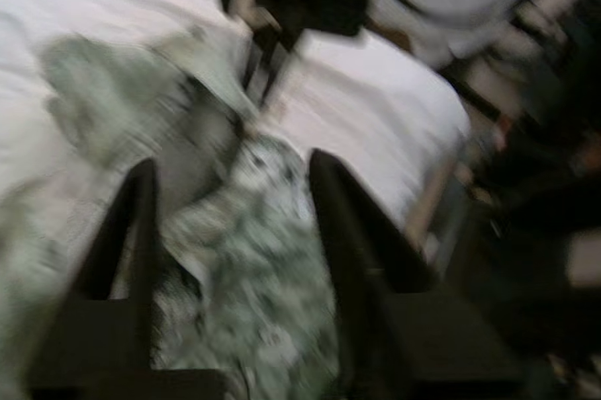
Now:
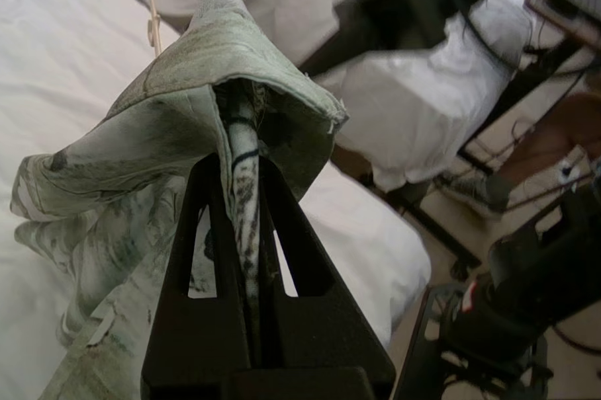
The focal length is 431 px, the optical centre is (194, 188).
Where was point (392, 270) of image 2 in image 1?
[424, 122]
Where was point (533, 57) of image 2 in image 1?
out of view
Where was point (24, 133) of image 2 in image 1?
[53, 17]
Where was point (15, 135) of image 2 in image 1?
[44, 19]
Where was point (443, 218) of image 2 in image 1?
[494, 96]
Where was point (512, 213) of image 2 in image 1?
hidden
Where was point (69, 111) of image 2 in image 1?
out of view
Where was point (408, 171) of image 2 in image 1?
[451, 41]
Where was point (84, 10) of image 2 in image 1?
out of view
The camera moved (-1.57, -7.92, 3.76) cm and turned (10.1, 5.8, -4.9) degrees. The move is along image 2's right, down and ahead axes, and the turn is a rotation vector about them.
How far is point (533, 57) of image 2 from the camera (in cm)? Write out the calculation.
Match in image 1: out of view, so can't triangulate
Depth ≈ 128.3 cm
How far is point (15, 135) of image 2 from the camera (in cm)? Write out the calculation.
Match in image 1: (44, 19)
Lens distortion: small
With the camera's turn undone = (44, 19) rotated by (-10.1, -5.8, 4.9) degrees = (15, 83)
Shift in y = 83 - 135 = -52 px
Pixels from centre = 83 - 188 = -105 px
Depth = (focal length * move down - pixels from centre * move ahead) / shift = (431 * (-7.92) - (-105) * 3.76) / (-52) = (-3413.52 - (-394.8)) / (-52) = -3018.72 / (-52) = 58.1 cm
